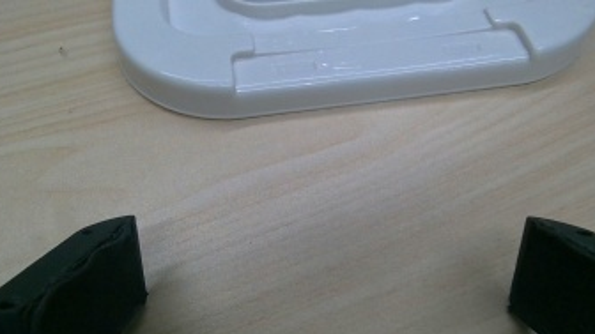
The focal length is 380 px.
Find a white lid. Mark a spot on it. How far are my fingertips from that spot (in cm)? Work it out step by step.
Where the fingertips would meet: pixel (327, 234), depth ~ 11.2 cm
White lid: pixel (227, 57), depth ~ 11.7 cm
Ahead = object depth - fingertip depth = 11.7 - 11.2 = 0.5 cm
Right of the fingertips ~ -3.0 cm
Down from the fingertips ~ -5.4 cm
Total distance = sqrt(ahead**2 + right**2 + down**2) = sqrt(0.5**2 + (-3.0)**2 + (-5.4)**2) = 6.2 cm
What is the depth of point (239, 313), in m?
0.10
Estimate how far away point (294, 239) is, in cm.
10.4
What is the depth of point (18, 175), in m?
0.11
